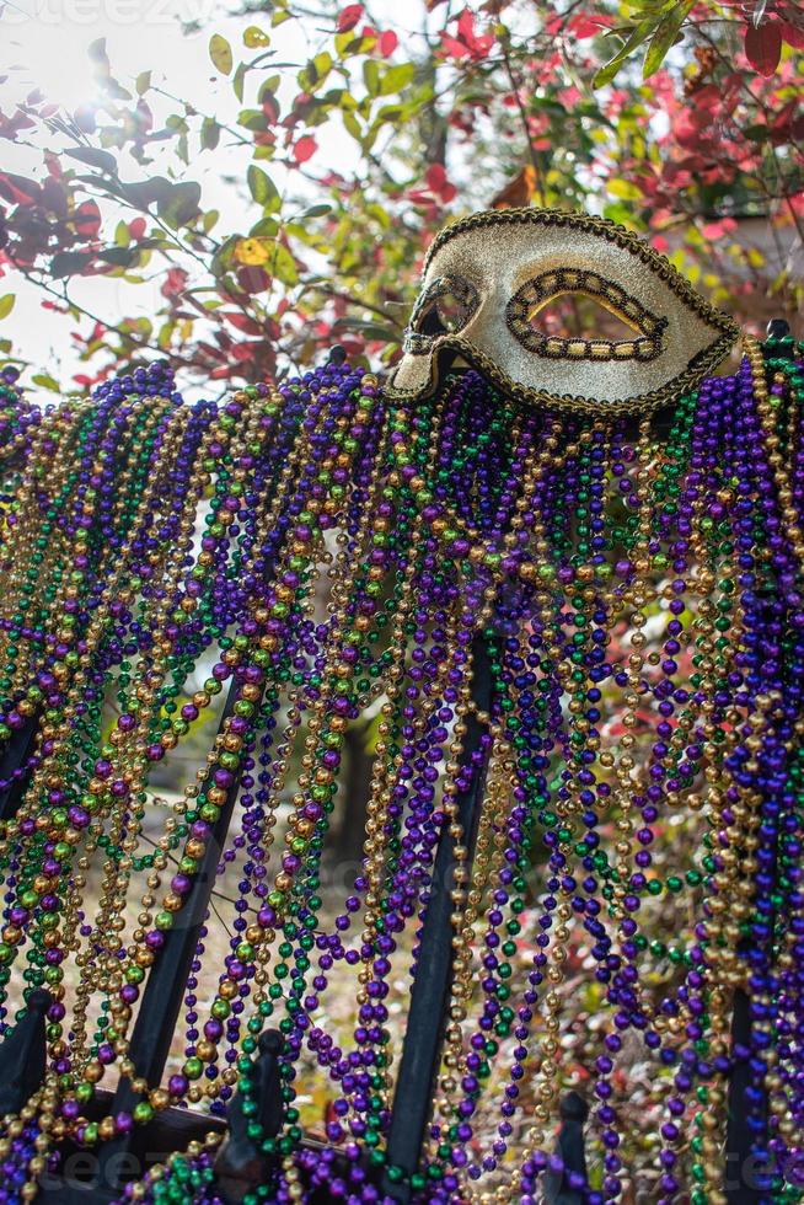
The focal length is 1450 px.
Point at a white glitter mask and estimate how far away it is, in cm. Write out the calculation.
Location: (532, 278)
Endpoints: (419, 295), (737, 337)
Apparent size = √((737 - 419)² + (337 - 295)²) = 321 px
Actual size ≈ 13.3 cm
Distance from the camera = focal length · actual size / apparent size = 1450 · 13.3 / 321 = 60.1 cm
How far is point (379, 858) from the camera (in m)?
0.591
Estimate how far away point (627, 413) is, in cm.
59.4
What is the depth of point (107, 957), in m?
0.593
